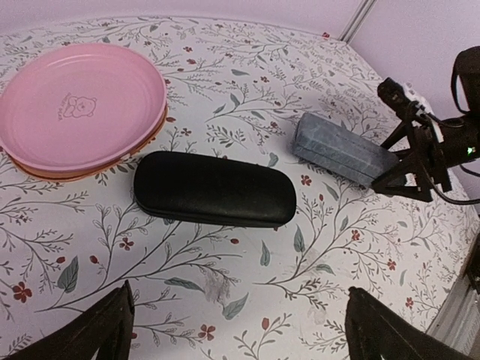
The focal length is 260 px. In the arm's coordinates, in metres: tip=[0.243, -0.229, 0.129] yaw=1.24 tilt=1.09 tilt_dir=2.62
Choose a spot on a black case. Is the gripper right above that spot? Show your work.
Black case: pixel (182, 187)
Where the gripper would land: (189, 317)
Offset right in the image ≈ -0.020 m
Offset up in the image ≈ 0.107 m
Image right, in the arm's axes = (cos(yaw), sin(yaw)) = (cos(1.24), sin(1.24)) = (0.325, 0.946)
Image up, in the arm's axes = (-sin(yaw), cos(yaw)) = (-0.946, 0.325)
Move = offset right × image right + offset up × image up = -0.020 × (0.325, 0.946) + 0.107 × (-0.946, 0.325) = (-0.108, 0.016) m
Goal = tip + move = (0.243, -0.229) + (-0.108, 0.016) = (0.135, -0.213) m
Length of the move = √((-0.108)² + 0.016²) = 0.109 m
Lined up (within 0.02 m)? 0.109 ≥ 0.02, so no
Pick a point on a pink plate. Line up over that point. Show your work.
Pink plate: pixel (87, 101)
Where the gripper would land: (189, 317)
Offset right in the image ≈ -0.147 m
Offset up in the image ≈ 0.202 m
Image right, in the arm's axes = (cos(yaw), sin(yaw)) = (cos(1.24), sin(1.24)) = (0.325, 0.946)
Image up, in the arm's axes = (-sin(yaw), cos(yaw)) = (-0.946, 0.325)
Move = offset right × image right + offset up × image up = -0.147 × (0.325, 0.946) + 0.202 × (-0.946, 0.325) = (-0.239, -0.073) m
Goal = tip + move = (0.243, -0.229) + (-0.239, -0.073) = (0.004, -0.302) m
Length of the move = √((-0.239)² + (-0.073)²) = 0.250 m
Lined up to begin with (within 0.02 m)? 0.250 ≥ 0.02, so no
